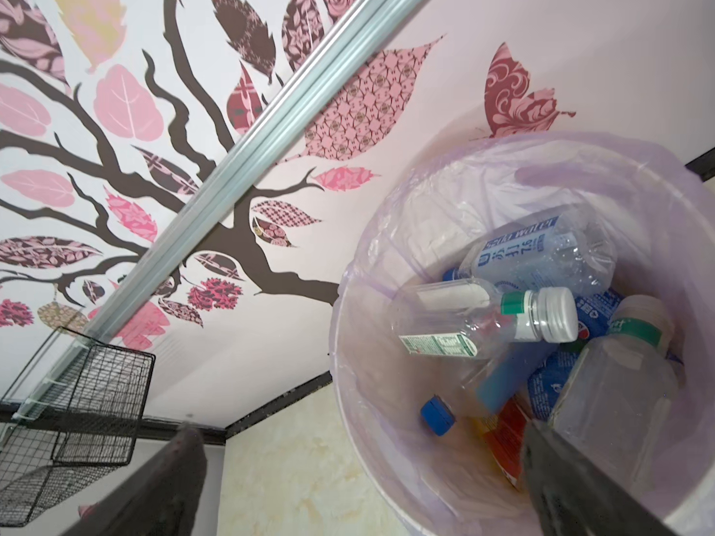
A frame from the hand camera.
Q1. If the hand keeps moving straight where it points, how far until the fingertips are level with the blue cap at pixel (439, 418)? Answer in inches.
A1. About 5.9 inches.

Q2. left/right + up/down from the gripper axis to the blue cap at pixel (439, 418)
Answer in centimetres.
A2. The gripper should go 7.6 centimetres right and 18.2 centimetres down.

